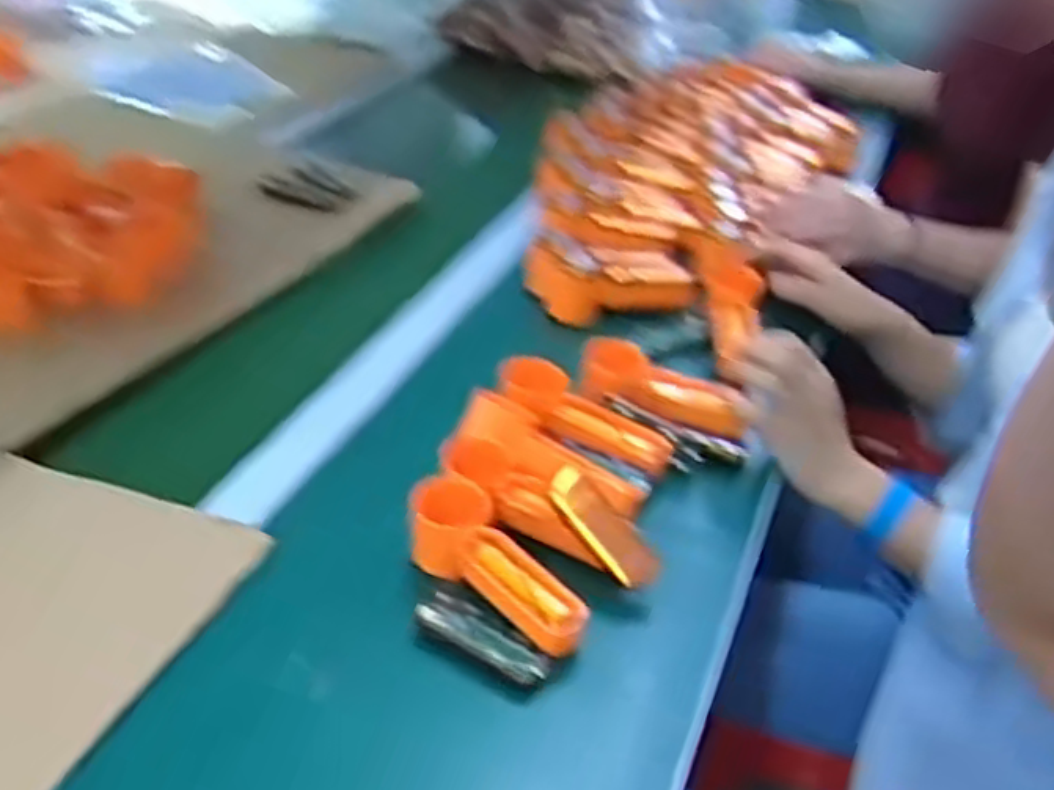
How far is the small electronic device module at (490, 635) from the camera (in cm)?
55.3
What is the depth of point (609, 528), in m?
0.594
